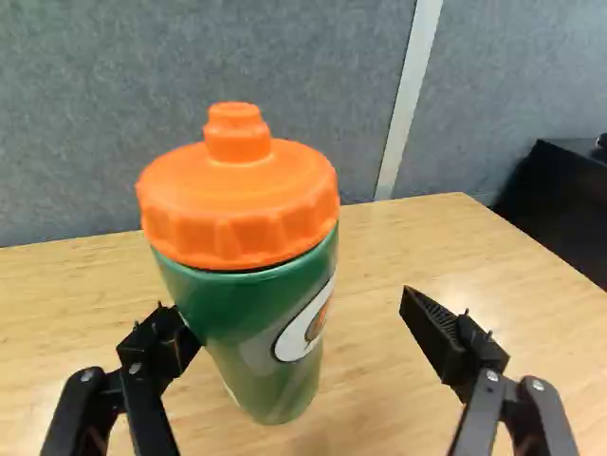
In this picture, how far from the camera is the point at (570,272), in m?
It's roughly 0.315 metres from the lens.
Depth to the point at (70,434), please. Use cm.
Approximately 7.4 centimetres.
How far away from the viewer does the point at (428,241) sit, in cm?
Approximately 35.5 centimetres.
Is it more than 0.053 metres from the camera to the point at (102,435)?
yes
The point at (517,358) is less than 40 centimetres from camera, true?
yes
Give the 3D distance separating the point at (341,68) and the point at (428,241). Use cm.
Around 28.5 centimetres, point to point.
